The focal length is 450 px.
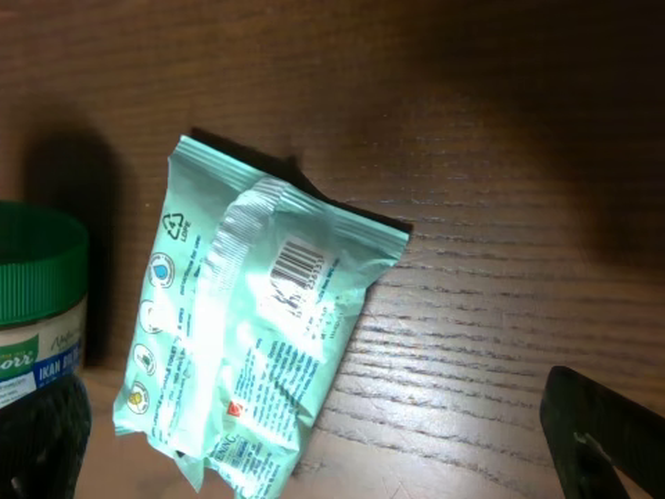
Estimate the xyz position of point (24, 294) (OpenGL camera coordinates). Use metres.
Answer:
(-0.106, -0.016, -0.148)

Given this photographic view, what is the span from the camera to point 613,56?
0.379 feet

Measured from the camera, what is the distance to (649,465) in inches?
2.75

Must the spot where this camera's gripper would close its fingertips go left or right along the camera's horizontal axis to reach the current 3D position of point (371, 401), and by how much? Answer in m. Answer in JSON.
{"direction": "right", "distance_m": 0.020}

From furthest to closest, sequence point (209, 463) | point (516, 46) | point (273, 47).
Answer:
point (209, 463)
point (273, 47)
point (516, 46)

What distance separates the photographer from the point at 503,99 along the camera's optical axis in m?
0.13

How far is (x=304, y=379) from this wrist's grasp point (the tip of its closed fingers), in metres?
0.06

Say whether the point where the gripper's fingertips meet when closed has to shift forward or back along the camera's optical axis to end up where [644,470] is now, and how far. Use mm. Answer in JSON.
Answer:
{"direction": "back", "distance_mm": 24}

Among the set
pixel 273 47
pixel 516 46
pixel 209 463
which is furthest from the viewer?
pixel 209 463

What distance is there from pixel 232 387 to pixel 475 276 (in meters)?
0.09

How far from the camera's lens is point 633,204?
0.401 feet

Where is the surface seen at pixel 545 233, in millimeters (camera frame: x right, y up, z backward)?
(60, 5, -131)

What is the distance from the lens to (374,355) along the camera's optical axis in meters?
0.16

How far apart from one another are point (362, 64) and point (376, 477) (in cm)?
14.7

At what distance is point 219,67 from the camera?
0.493 feet

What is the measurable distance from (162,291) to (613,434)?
13.3 centimetres

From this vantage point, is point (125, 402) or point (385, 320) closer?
point (385, 320)

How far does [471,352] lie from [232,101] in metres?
0.12

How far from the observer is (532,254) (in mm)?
133

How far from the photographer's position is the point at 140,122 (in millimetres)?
167

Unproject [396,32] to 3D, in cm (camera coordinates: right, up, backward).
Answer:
(1.8, 6.3, -13.0)

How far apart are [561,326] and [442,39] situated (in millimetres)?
90

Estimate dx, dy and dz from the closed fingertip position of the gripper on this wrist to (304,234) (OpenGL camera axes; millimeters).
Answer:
(-4, 39, -47)

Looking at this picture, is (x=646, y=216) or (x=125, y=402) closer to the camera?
(x=646, y=216)

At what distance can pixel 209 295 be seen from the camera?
0.15 m

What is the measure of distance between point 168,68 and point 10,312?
0.10 m

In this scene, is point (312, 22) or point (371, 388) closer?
point (312, 22)
